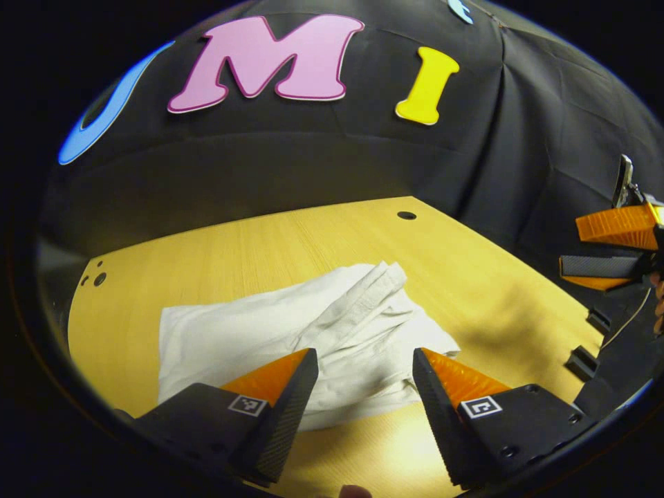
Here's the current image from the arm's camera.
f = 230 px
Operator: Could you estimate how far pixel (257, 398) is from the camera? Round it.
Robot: about 7 centimetres
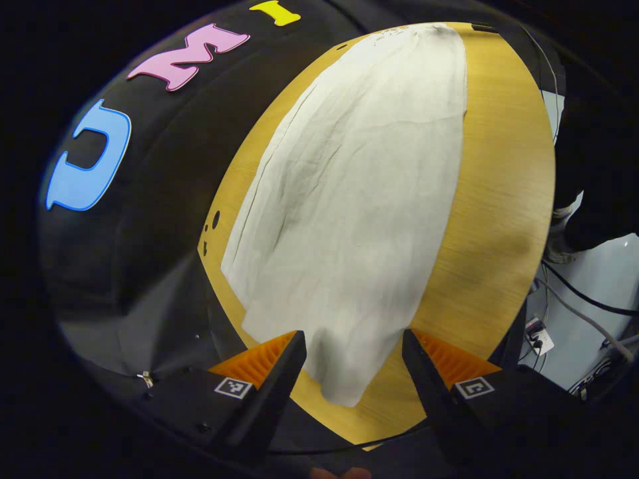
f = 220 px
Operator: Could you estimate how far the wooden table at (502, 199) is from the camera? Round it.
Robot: about 10 centimetres
